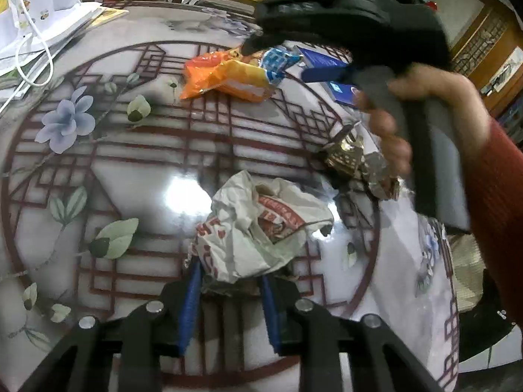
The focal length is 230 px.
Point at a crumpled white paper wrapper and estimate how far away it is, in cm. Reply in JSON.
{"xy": [255, 228], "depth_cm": 9.8}
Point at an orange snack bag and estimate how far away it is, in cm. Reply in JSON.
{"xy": [229, 77], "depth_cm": 22.7}
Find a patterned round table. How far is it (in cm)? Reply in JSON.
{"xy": [57, 179], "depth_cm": 15.6}
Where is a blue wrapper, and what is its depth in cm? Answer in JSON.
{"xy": [276, 62], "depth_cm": 21.3}
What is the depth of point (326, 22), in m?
0.10
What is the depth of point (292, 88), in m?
0.31
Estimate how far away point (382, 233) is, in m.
0.23
